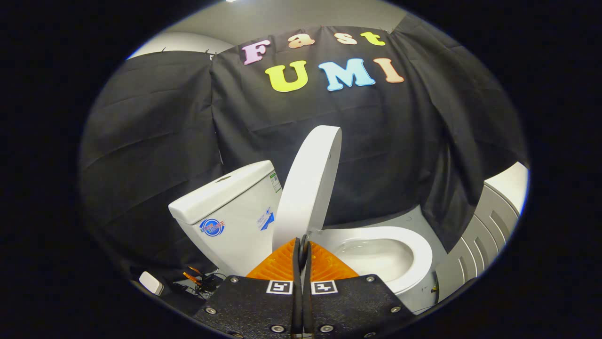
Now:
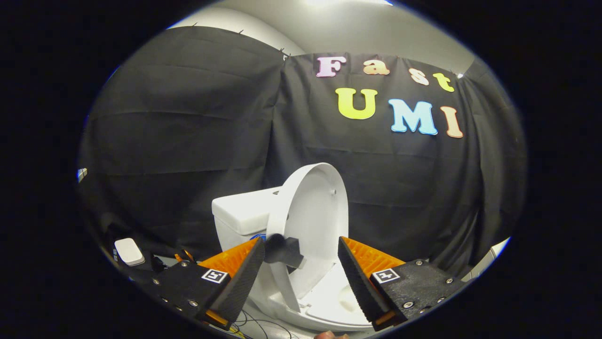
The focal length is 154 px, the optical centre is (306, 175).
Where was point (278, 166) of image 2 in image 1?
[234, 158]
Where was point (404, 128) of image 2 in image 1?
[340, 85]
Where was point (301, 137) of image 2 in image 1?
[244, 124]
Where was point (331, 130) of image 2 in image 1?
[269, 108]
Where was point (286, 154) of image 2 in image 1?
[237, 145]
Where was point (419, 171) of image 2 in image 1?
[369, 122]
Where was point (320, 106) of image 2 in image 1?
[254, 89]
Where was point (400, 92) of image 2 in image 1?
[328, 56]
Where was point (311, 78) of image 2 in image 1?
[239, 68]
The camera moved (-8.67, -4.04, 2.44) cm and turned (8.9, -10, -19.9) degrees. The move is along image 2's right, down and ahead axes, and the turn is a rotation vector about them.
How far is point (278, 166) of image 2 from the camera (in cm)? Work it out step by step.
Same point in image 1: (234, 158)
Lens distortion: small
Corrected for the turn = (234, 158) rotated by (-8.9, 10, 19.9) degrees = (270, 165)
Parallax in x = 270 − 278 = -8 px, too small to triangulate
Depth by eye ≈ 110.1 cm
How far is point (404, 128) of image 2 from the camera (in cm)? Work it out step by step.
Same point in image 1: (340, 85)
Lens distortion: too large to triangulate
Depth by eye ≈ 86.4 cm
